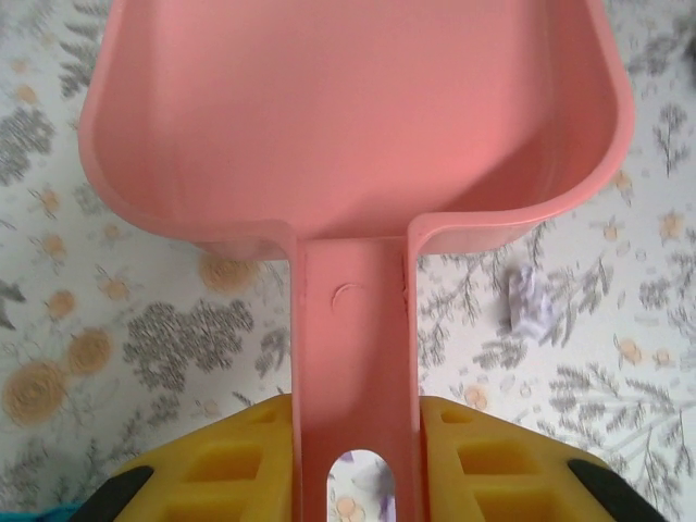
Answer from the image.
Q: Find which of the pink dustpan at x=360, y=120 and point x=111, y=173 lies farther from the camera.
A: The pink dustpan at x=360, y=120 lies farther out.
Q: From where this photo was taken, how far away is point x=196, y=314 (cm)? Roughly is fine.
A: It's 28 centimeters away.
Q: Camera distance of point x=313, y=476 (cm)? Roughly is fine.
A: Somewhere near 8 centimeters.
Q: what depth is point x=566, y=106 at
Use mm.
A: Roughly 119 millimeters.
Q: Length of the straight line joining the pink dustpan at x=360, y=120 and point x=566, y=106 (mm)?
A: Roughly 59 millimeters.
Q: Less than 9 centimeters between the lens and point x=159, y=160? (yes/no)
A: No
